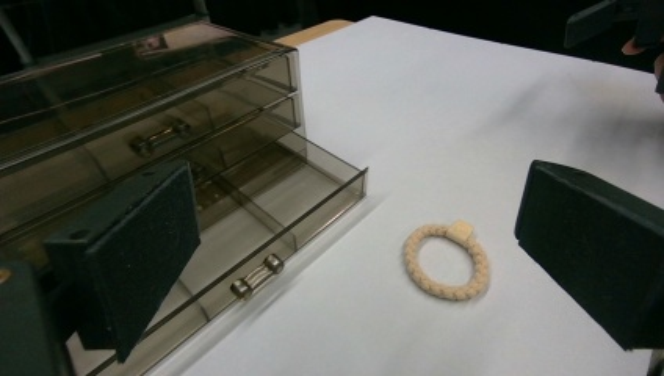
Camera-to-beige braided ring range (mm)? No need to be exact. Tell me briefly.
Looks like 242 mm.
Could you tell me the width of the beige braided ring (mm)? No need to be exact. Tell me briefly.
My estimate is 54 mm.
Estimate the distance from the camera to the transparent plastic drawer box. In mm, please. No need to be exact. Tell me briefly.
233 mm.
